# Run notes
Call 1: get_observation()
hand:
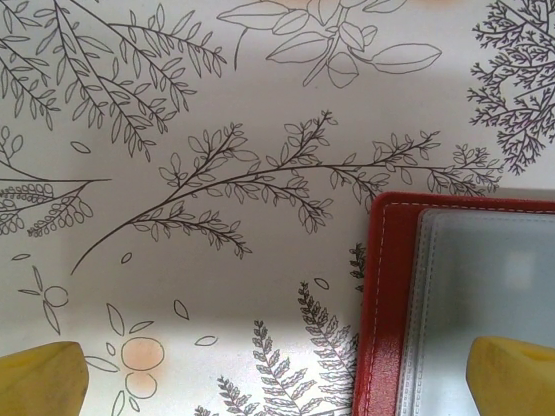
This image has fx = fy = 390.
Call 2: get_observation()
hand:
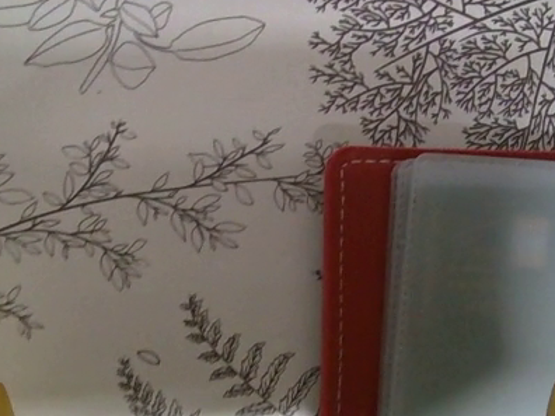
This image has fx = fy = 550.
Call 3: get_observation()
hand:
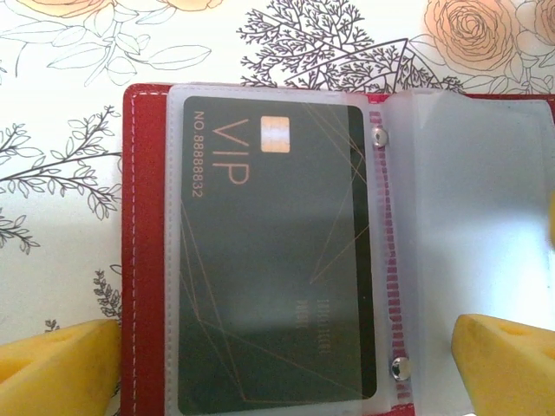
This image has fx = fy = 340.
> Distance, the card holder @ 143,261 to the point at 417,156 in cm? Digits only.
8.5
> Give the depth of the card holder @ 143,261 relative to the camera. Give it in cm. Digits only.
9.4
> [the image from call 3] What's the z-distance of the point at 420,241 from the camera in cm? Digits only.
9.9
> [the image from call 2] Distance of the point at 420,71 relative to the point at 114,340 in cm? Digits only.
9.0
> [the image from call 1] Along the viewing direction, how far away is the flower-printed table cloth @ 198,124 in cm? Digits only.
11.1
